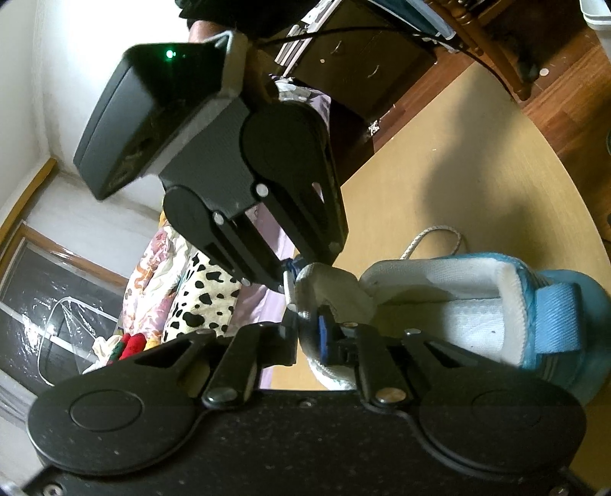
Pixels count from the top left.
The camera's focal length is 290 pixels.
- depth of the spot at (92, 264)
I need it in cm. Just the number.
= 204.2
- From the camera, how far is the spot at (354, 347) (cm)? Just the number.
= 9.8
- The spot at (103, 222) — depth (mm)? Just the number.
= 2252
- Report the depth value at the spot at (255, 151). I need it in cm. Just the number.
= 13.7
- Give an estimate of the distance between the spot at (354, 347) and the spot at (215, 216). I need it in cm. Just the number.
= 11.5
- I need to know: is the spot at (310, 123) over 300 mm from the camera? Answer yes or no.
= no
